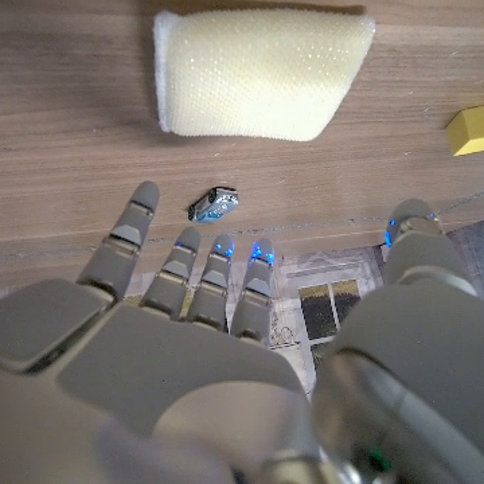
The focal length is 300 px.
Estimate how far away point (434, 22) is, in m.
0.155
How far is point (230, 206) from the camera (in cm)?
32.6
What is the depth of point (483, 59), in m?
0.187
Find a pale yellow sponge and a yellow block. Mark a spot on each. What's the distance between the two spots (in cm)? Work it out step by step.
Pale yellow sponge: at (258, 67), depth ≈ 13.7 cm
Yellow block: at (476, 127), depth ≈ 23.4 cm
Offset in the image plane ≈ 17.8 cm
Depth offset = 23.4 - 13.7 = 9.7 cm
Straight-line distance = √(offset in the image plane² + depth offset²) = √(17.8² + 9.7²) = 20.3 cm
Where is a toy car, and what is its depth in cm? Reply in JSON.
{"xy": [219, 200], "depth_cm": 31.0}
